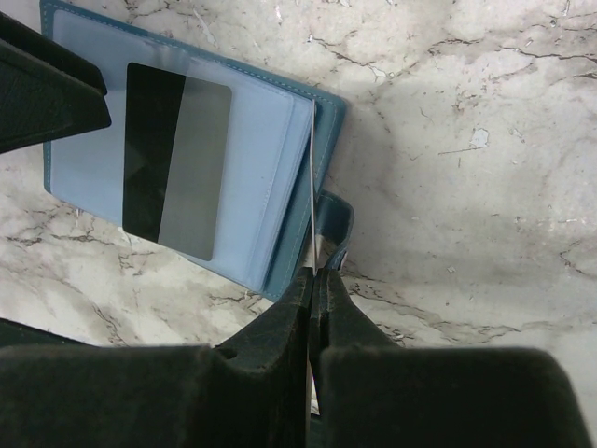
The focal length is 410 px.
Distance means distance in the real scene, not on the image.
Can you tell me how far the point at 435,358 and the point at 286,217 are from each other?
0.154 m

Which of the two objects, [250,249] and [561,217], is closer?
[561,217]

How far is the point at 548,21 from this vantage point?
136 millimetres

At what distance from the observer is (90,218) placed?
24.8 cm

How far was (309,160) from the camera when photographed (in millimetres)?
174

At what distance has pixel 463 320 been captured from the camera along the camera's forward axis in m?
0.181

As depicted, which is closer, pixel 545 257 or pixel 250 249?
pixel 545 257

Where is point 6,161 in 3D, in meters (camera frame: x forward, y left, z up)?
(0.259, 0.174, 0.038)

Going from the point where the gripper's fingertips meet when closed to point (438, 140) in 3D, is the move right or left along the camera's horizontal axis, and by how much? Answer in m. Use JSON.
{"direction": "right", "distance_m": 0.050}

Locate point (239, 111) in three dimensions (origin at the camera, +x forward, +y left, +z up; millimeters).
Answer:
(179, 25, 49)

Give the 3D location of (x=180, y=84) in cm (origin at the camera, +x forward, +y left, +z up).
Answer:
(18.5, 5.2, 6.2)

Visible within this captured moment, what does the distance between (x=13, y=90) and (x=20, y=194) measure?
153 millimetres

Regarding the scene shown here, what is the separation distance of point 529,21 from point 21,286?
0.331 m

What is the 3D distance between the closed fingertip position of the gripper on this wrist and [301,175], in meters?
0.049

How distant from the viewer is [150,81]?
0.190 meters

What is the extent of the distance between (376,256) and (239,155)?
0.255 feet

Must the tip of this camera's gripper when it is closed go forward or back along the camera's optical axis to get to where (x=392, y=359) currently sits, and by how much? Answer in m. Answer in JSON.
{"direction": "back", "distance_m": 0.116}

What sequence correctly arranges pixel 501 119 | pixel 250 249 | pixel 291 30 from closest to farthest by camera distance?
pixel 501 119 < pixel 291 30 < pixel 250 249

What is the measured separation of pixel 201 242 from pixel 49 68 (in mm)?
95

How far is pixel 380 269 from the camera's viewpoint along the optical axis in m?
0.189

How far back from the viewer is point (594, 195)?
0.479ft

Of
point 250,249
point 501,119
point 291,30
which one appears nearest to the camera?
point 501,119

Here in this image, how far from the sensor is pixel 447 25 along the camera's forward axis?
149 millimetres

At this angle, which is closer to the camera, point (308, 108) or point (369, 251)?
point (308, 108)

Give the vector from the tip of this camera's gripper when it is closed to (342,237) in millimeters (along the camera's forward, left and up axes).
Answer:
(36, -13, 13)

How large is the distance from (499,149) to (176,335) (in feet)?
0.675

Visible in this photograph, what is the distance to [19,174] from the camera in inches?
10.16
